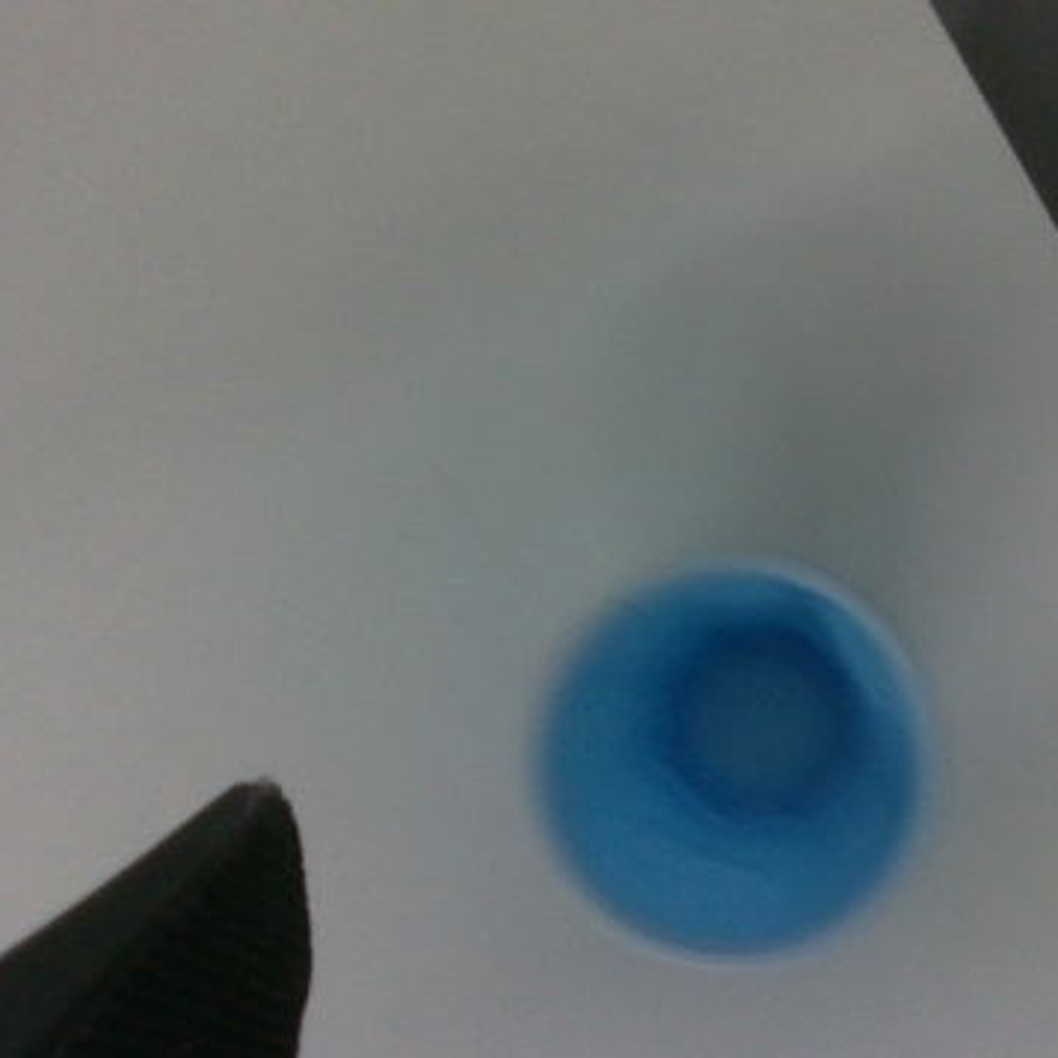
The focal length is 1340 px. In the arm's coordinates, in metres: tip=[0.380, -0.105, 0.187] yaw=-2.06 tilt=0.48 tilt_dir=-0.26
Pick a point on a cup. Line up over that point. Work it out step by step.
Cup: at (733, 757)
Where the gripper would land: (764, 781)
Offset right in the image ≈ -0.007 m
Offset up in the image ≈ 0.005 m
Image right, in the arm's axes = (cos(yaw), sin(yaw)) = (cos(-2.06), sin(-2.06)) = (-0.470, -0.883)
Image up, in the arm's axes = (-sin(yaw), cos(yaw)) = (0.883, -0.470)
Move = offset right × image right + offset up × image up = -0.007 × (-0.470, -0.883) + 0.005 × (0.883, -0.470) = (0.008, 0.004) m
New position = tip + move = (0.380, -0.105) + (0.008, 0.004) = (0.388, -0.101) m
Length of the move = √(0.008² + 0.004²) = 0.009 m
Lined up before the move (within 0.02 m)? 0.009 < 0.02, so yes
